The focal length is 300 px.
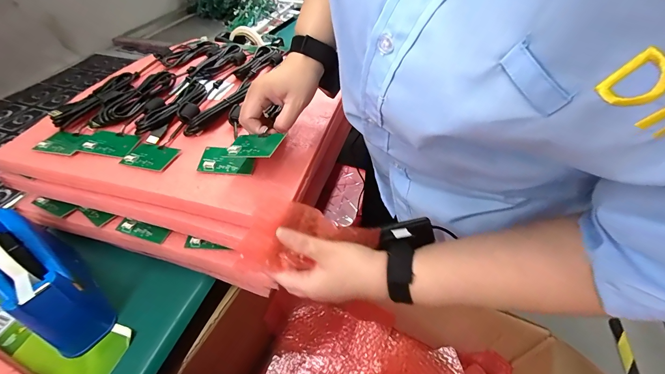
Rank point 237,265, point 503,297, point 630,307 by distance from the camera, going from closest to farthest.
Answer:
point 630,307, point 503,297, point 237,265

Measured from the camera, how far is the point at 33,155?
1.335 ft

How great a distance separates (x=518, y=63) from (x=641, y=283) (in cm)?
17.5

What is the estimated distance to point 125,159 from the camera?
393 mm

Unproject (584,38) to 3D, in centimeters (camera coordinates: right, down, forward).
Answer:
(10.5, -6.2, 12.4)

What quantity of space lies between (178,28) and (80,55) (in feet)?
1.125

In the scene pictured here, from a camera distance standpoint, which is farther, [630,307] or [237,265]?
[237,265]

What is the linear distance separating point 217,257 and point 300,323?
0.320m

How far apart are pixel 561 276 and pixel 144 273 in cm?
50.8

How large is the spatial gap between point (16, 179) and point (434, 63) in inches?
22.37

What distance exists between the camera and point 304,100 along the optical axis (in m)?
0.372

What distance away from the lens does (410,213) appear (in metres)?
0.418

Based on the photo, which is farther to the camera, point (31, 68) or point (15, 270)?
point (31, 68)

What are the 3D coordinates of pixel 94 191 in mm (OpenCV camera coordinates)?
(-318, 7, 396)

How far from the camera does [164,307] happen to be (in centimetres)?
40.0

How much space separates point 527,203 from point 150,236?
474 millimetres

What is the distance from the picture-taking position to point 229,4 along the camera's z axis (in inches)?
43.80

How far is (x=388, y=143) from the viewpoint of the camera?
321 mm

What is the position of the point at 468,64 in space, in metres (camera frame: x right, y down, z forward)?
(0.074, -0.066, 0.160)

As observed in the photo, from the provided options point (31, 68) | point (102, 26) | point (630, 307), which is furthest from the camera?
point (102, 26)

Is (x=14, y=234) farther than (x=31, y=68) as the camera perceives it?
No

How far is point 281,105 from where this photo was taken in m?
0.378

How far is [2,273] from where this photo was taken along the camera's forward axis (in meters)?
0.337
